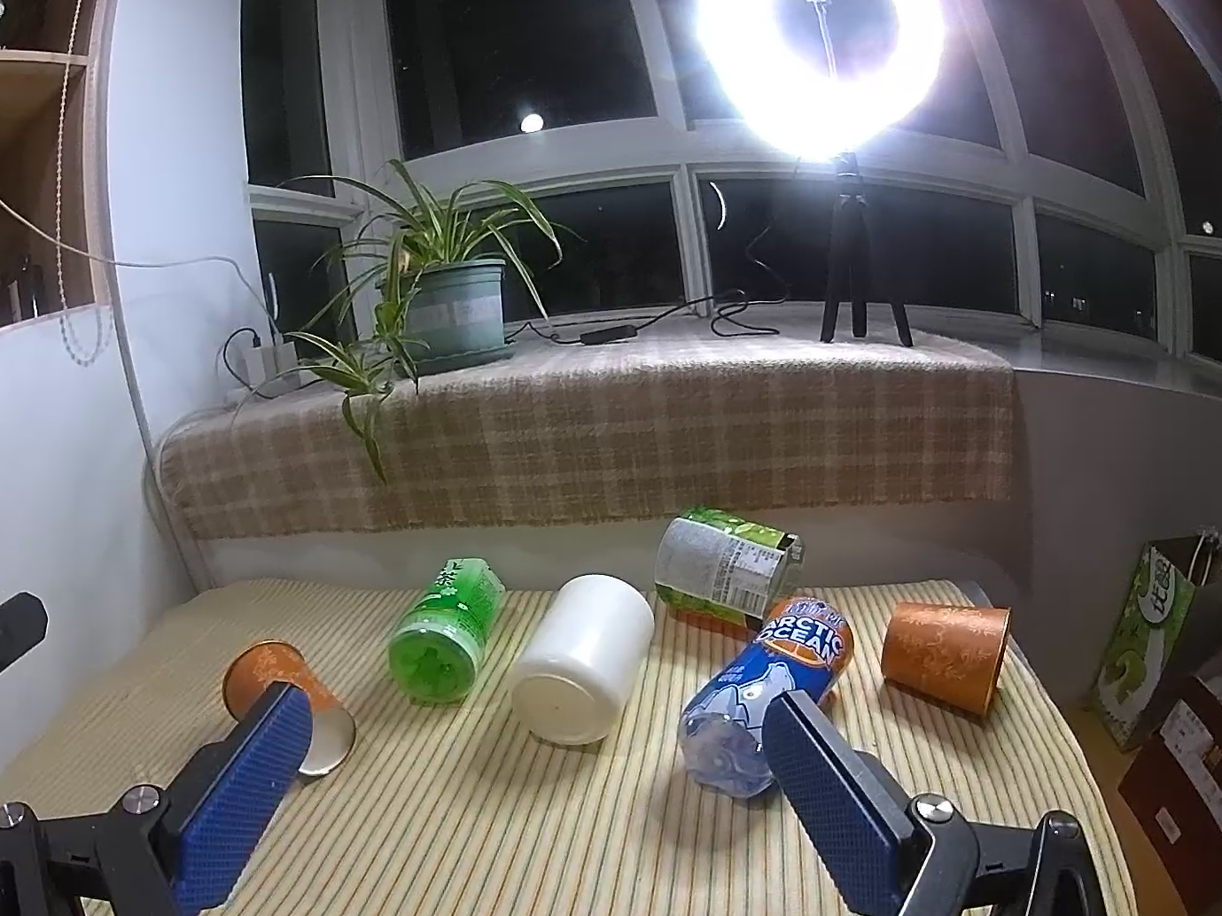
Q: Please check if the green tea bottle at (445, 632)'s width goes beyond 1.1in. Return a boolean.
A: true
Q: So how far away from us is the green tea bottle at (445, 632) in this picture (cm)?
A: ~36cm
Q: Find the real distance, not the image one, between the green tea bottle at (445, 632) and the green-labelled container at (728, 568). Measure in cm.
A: ~20cm
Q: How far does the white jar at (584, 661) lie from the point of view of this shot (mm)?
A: ~304mm
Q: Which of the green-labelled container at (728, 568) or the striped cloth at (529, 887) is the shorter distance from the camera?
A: the striped cloth
